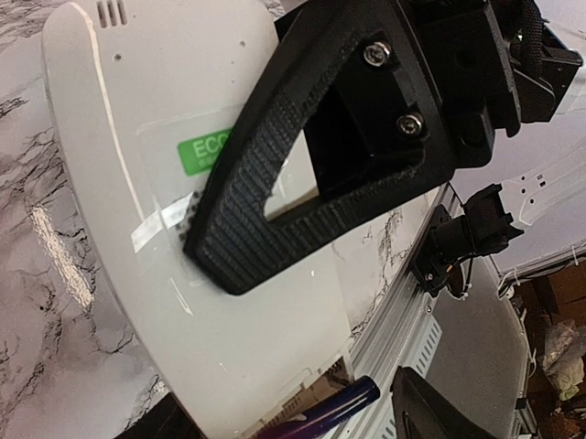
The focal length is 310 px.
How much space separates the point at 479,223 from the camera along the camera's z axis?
38.0 cm

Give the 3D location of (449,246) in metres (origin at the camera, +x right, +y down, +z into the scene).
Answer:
(0.228, 0.031, 0.431)

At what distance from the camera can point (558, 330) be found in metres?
1.312

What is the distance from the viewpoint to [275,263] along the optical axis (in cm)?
6.2

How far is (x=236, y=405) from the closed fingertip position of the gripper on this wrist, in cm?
3.4

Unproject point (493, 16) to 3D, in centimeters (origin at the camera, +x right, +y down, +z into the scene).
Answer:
(5.8, -6.2, 6.4)

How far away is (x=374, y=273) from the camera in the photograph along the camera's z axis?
367 millimetres

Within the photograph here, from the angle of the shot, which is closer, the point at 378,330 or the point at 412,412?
the point at 412,412

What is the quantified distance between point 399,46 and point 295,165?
41mm

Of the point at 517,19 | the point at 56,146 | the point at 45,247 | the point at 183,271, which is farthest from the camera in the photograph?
the point at 56,146

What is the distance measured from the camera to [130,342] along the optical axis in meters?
0.188

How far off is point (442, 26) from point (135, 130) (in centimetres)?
8.1

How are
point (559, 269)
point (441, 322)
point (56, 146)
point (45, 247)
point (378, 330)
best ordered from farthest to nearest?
point (559, 269) → point (441, 322) → point (378, 330) → point (56, 146) → point (45, 247)

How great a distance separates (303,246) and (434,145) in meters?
0.048

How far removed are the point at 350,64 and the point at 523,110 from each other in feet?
0.462

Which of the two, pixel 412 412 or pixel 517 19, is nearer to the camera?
pixel 412 412

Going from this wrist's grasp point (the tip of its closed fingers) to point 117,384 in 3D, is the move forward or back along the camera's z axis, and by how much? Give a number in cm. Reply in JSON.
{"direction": "forward", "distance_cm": 7.7}

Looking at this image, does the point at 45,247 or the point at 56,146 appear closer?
the point at 45,247

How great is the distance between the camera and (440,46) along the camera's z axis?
0.234 ft

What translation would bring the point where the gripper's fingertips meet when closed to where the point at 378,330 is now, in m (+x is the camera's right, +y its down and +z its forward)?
(0.091, 0.067, 0.241)

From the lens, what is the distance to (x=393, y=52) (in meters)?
0.065

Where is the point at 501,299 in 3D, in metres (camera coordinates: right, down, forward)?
(0.469, 0.170, 0.597)

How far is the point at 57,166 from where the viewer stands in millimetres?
195

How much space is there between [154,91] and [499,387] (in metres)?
0.697

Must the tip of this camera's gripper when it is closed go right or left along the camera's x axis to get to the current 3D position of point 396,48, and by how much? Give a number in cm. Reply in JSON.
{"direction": "right", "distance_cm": 2.3}

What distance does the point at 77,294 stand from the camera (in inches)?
6.97
